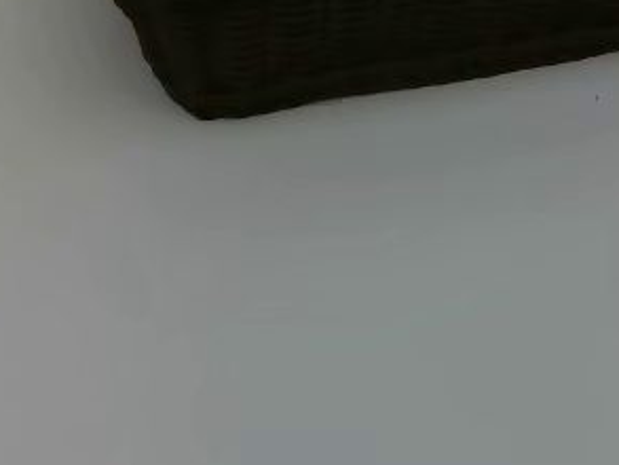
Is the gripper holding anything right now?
Nothing that can be seen.
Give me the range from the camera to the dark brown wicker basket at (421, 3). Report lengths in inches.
19.7 inches
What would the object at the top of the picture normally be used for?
It is normally used for storing or carrying things.
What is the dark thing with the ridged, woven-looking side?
It looks like a dark brown wicker basket.
